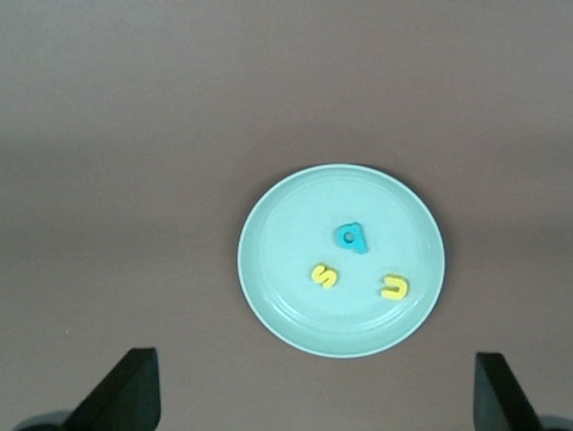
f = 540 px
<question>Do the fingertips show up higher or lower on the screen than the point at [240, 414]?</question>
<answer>higher</answer>
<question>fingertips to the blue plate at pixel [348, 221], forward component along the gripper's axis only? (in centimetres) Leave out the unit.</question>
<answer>36.3</answer>
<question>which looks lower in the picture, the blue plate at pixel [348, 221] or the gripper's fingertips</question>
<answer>the gripper's fingertips</answer>
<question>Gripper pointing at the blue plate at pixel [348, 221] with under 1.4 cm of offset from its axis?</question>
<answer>no</answer>
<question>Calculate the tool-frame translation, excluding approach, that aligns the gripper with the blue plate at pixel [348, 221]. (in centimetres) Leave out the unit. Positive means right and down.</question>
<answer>(0.6, 3.5)</answer>
